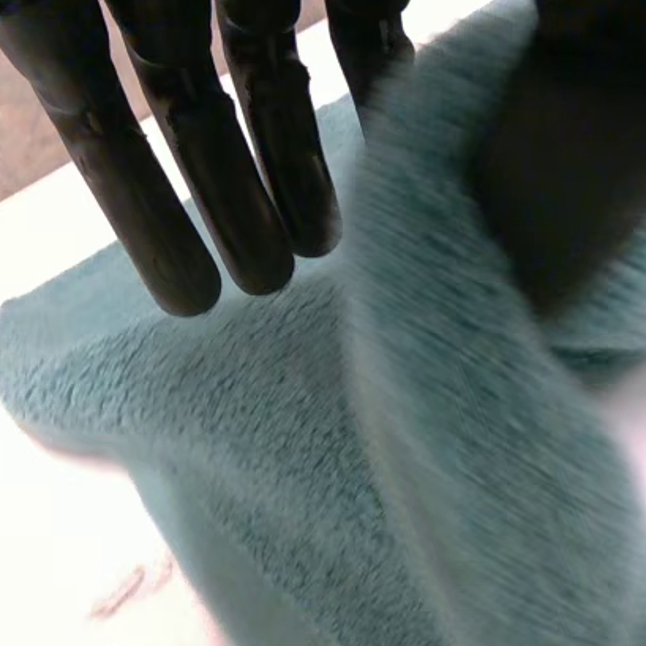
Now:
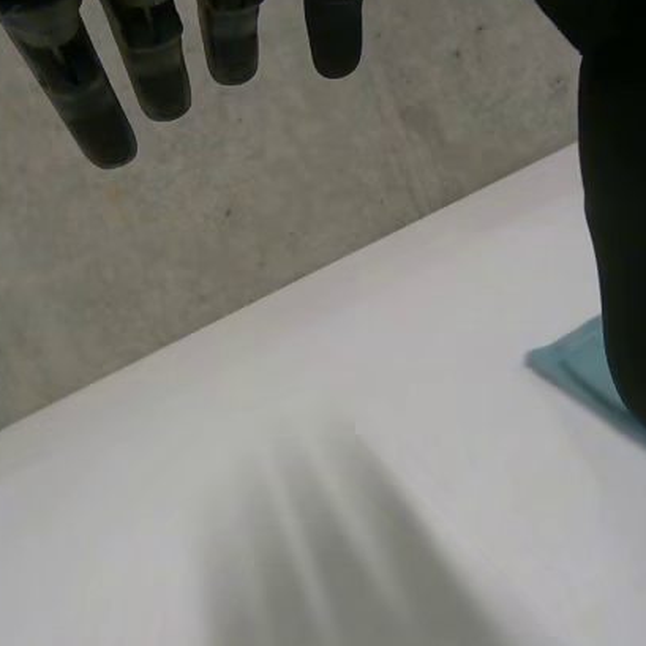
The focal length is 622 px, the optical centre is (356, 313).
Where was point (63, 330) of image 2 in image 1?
out of view
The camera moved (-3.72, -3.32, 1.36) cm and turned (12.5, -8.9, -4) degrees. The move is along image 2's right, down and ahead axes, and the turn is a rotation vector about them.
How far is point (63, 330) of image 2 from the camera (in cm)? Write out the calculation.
Match in image 1: out of view, so can't triangulate
Depth by eye ≈ 64.1 cm
